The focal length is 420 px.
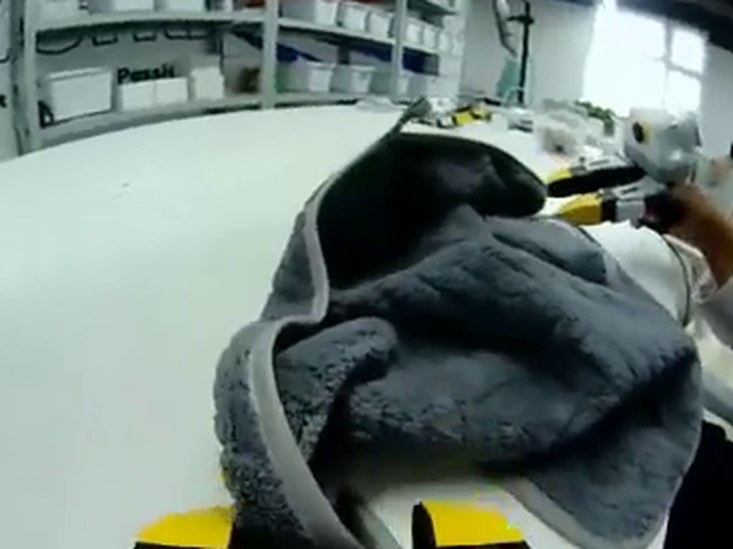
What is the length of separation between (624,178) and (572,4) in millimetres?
5931

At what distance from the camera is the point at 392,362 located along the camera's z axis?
16.9 centimetres

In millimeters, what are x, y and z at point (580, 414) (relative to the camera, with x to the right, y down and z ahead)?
(89, 54, 150)

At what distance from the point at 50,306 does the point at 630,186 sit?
51.3 cm

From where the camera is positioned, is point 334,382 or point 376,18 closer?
point 334,382

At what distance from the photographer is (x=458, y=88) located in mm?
4969

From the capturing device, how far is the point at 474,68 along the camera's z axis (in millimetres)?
5244

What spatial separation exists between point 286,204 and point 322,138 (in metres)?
0.437

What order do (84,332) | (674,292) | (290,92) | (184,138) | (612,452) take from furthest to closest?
(290,92) → (184,138) → (674,292) → (84,332) → (612,452)

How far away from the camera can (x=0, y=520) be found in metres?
0.092

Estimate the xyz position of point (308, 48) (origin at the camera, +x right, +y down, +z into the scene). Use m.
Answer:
(-0.474, -2.074, 3.454)

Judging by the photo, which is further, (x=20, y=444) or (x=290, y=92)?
(x=290, y=92)

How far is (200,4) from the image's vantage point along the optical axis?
6.204ft

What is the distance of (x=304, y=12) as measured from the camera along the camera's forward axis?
2.648 m

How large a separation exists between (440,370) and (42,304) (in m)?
0.253

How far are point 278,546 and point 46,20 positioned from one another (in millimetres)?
2386

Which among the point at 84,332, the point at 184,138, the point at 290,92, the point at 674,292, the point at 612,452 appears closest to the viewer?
the point at 612,452

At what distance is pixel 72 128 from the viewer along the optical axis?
1702mm

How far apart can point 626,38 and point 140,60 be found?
17.719 ft

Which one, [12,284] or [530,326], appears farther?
[12,284]

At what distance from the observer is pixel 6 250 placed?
0.290 m

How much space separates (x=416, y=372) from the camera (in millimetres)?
166

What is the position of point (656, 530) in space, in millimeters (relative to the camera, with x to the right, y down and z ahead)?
(127, 101, 123)
